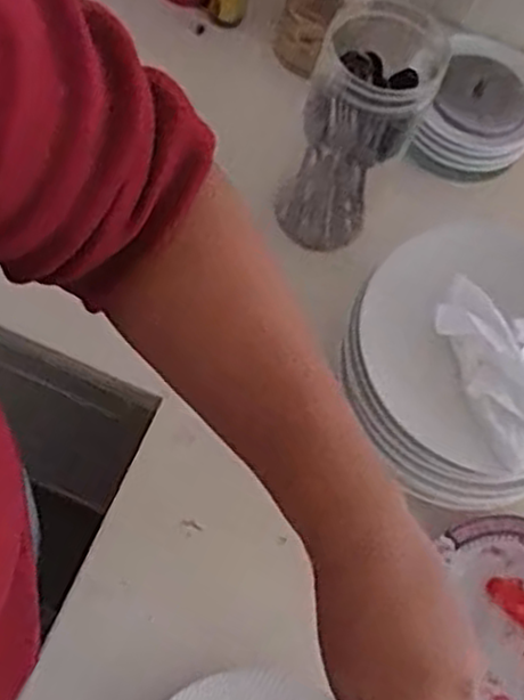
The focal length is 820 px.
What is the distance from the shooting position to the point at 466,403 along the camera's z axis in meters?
0.634

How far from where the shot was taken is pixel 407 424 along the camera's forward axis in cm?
61.5

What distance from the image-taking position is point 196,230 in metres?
0.402

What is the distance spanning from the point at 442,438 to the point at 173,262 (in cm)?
29.2

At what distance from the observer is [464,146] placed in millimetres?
796

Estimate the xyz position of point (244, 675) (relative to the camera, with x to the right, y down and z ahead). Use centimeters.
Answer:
(-1.5, 26.0, 63.0)

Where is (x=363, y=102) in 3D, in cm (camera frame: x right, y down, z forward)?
(6.9, -17.2, 62.2)

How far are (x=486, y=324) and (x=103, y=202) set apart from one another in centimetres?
36.7

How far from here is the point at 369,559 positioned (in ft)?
1.216

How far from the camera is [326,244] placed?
78.2 cm

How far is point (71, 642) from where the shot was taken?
0.646m

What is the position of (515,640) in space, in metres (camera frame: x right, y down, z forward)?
(0.200, 0.234, 0.660)

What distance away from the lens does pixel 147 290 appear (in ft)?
1.360

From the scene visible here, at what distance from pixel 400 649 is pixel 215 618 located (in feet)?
1.052

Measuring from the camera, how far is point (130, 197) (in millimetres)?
360
